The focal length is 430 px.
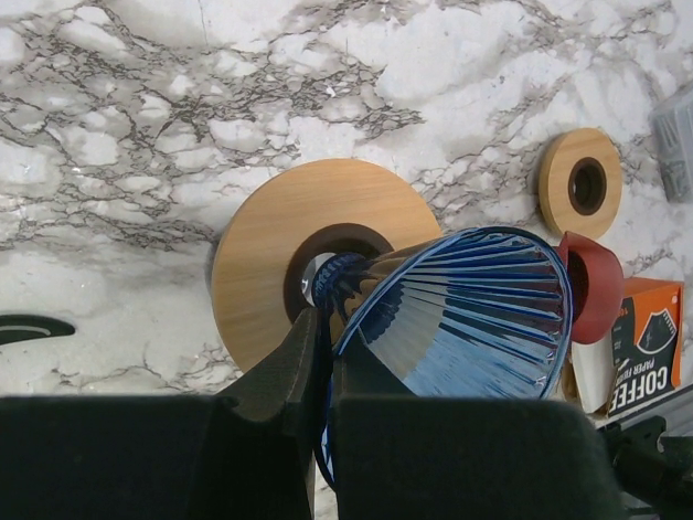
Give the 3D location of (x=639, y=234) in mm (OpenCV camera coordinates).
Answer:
(373, -32, 543)

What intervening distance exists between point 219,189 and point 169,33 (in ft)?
0.35

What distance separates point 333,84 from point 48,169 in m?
0.21

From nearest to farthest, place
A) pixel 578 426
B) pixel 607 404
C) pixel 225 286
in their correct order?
1. pixel 578 426
2. pixel 225 286
3. pixel 607 404

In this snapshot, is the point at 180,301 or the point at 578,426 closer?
the point at 578,426

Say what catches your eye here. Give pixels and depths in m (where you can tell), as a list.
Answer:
- blue ribbed dripper (468, 316): 0.163 m
- wooden ring (270, 262)

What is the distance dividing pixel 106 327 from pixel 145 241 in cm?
6.3

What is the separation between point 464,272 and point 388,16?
29.5cm

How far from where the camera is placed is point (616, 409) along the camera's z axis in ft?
1.53

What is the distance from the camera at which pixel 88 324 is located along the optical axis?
28.5 centimetres

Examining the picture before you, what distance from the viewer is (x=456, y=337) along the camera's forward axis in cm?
16.8

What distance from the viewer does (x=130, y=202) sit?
0.29 metres

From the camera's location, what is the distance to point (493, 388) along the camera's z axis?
0.16 metres

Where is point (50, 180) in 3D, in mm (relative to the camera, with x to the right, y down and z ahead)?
(-185, -49, 269)

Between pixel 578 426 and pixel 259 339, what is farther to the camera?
pixel 259 339

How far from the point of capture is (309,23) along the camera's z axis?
0.33 metres

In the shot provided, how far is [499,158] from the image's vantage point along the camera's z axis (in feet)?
1.41

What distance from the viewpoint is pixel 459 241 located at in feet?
0.44
